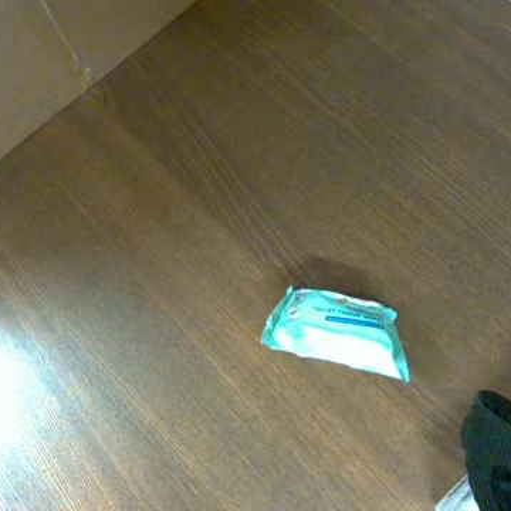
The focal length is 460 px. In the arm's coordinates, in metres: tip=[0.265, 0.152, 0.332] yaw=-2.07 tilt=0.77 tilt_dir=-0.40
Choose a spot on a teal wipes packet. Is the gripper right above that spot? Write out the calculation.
Teal wipes packet: at (332, 327)
Where the gripper would land: (273, 408)
Gap right in the image: about 0.052 m
Gap up in the image: about 0.067 m
Image right, in the arm's axes = (cos(yaw), sin(yaw)) = (cos(-2.07), sin(-2.07)) = (-0.479, -0.878)
Image up, in the arm's axes = (-sin(yaw), cos(yaw)) = (0.878, -0.479)
Move = gap right * image right + gap up * image up = 0.052 * (-0.479, -0.878) + 0.067 * (0.878, -0.479) = (0.034, -0.078) m
Target = tip + move = (0.265, 0.152) + (0.034, -0.078) = (0.299, 0.074) m
Distance to move = sqrt(0.034^2 + (-0.078)^2) = 0.085 m
Lined up (within 0.02 m)? 0.085 >= 0.02, so no
